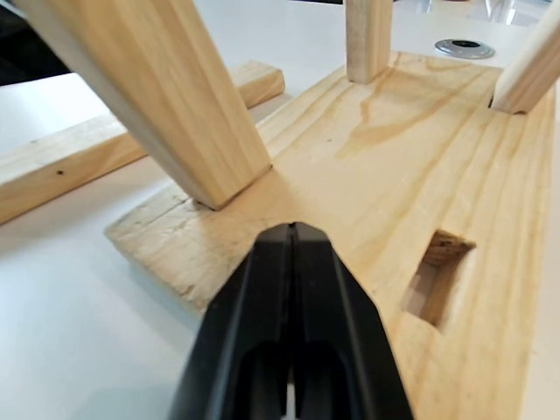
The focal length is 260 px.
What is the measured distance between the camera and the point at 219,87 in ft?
0.33

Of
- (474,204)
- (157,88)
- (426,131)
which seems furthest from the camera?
(426,131)

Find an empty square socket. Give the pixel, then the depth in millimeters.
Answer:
(437,262), 111 millimeters

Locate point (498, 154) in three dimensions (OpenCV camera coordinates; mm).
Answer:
(105, -33, 129)

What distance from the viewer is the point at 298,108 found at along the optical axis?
16.9 centimetres

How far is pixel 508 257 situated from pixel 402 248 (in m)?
0.04

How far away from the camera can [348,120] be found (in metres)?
0.16

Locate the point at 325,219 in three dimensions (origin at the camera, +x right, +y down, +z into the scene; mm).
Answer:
(17, -2, 109)

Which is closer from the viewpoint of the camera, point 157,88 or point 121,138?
point 157,88

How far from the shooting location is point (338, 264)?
7.1 centimetres

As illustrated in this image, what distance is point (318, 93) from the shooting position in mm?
181

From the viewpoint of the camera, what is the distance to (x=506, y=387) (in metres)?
0.07

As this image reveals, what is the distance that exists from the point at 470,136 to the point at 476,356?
4.46 inches

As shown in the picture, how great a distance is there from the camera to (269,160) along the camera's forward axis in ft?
0.43

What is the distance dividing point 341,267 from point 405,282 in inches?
1.30

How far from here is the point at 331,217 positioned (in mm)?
110
